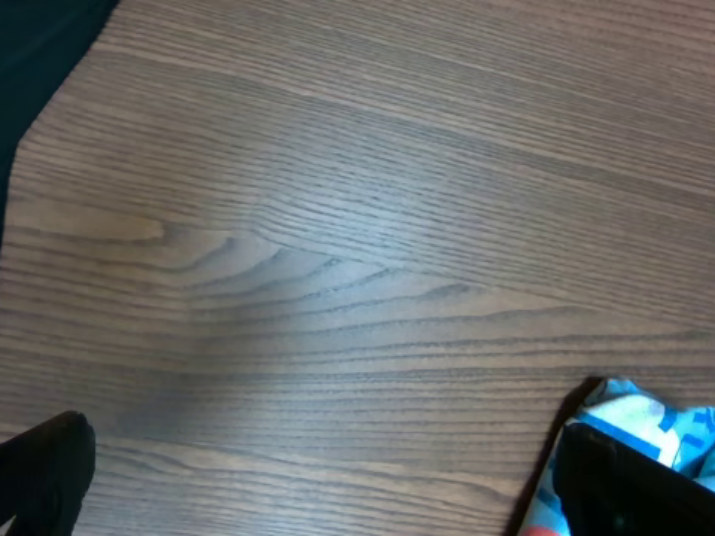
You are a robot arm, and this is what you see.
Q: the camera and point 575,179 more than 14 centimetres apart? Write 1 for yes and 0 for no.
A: 1
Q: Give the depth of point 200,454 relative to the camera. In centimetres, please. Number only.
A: 27.2
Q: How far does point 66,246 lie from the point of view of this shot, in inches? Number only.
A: 9.9
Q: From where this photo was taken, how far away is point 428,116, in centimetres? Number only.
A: 30.0
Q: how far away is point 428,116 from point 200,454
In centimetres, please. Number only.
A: 24.2
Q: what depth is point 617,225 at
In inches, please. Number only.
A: 13.2
